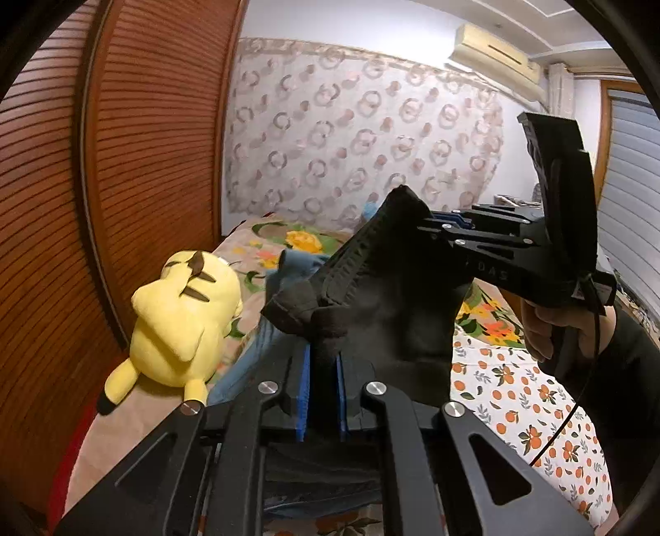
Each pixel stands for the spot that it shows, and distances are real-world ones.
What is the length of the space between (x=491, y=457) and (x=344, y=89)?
200.2cm

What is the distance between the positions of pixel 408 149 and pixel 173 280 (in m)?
1.796

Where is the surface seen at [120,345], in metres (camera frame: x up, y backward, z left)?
(-0.194, -0.539, 0.582)

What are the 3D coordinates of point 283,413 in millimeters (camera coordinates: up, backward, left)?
(-41, -69, 12)

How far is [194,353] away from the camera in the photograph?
0.427 m

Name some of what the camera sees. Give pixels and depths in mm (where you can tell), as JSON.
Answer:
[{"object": "black pants", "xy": [384, 297], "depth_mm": 165}, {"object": "blue cloth", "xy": [252, 355]}]

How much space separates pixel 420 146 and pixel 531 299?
1.943 m

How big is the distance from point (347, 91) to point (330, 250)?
1.266m

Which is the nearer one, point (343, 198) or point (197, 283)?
point (197, 283)

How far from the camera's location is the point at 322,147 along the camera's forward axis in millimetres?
1700

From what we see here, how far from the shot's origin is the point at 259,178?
184.4 cm

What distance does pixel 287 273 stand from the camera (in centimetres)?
21.2

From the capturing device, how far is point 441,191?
69.76 inches

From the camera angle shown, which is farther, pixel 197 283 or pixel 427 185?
pixel 427 185

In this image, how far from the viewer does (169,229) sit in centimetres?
71.4

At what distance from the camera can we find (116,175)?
16.20 inches

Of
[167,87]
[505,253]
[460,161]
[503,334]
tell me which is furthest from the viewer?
[460,161]

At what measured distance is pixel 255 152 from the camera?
174.1 centimetres
